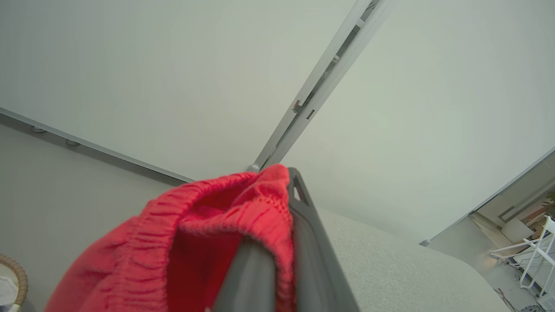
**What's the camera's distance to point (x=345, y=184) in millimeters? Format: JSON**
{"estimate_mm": 821}

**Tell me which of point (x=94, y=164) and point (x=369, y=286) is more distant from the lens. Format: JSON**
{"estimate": "point (x=94, y=164)"}

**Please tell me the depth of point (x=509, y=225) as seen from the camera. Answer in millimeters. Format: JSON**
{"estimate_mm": 3180}

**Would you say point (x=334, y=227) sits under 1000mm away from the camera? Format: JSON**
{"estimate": true}

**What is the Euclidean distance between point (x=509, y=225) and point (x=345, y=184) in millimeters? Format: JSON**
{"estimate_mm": 4260}

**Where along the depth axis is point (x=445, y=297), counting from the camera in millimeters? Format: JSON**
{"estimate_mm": 503}

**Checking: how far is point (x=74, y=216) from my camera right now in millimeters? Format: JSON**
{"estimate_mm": 534}

